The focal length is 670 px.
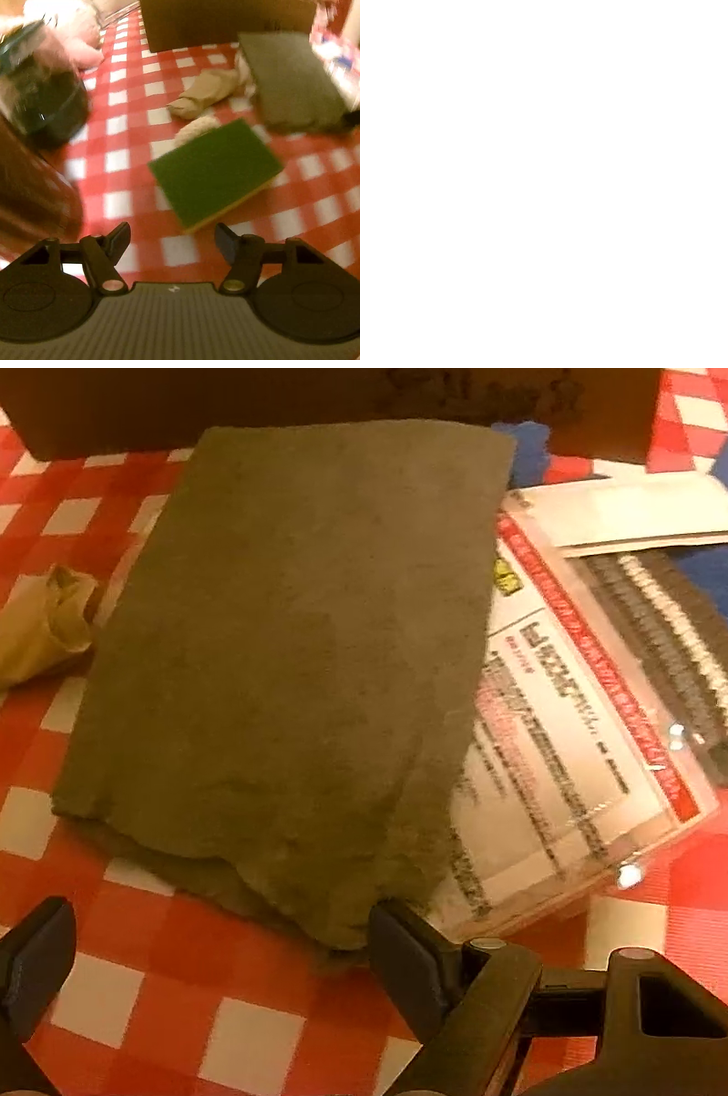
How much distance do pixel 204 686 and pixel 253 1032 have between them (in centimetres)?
11.2

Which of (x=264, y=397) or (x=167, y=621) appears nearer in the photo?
(x=167, y=621)

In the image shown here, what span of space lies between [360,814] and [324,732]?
2.9 cm

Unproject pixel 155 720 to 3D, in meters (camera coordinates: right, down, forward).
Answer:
(-0.070, -0.004, 0.221)

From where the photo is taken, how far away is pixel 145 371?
286mm

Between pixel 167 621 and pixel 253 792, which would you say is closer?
pixel 253 792

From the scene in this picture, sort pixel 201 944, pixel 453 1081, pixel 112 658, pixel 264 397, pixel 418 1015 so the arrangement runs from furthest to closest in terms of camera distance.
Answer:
pixel 264 397
pixel 112 658
pixel 201 944
pixel 418 1015
pixel 453 1081

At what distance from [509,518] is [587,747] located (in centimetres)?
8.1

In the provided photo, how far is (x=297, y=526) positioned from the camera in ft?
0.76

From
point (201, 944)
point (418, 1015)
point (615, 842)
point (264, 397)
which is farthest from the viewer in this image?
point (264, 397)

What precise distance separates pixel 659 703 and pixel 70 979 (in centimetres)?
20.7

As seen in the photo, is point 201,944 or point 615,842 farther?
point 201,944

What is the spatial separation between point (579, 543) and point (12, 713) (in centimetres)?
23.3

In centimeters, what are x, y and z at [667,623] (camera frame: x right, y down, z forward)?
(10.0, -3.5, 20.4)

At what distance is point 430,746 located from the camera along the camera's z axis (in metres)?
0.19

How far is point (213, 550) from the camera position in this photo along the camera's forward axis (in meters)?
0.24

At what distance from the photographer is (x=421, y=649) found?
203mm

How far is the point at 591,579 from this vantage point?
8.39 inches

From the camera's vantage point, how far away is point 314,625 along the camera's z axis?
21.7 centimetres

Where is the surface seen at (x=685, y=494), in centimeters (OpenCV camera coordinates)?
(11.6, -8.1, 20.9)

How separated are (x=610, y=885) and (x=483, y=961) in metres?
0.12

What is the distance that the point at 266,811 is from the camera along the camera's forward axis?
0.20 meters

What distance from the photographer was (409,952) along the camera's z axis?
4.41 inches
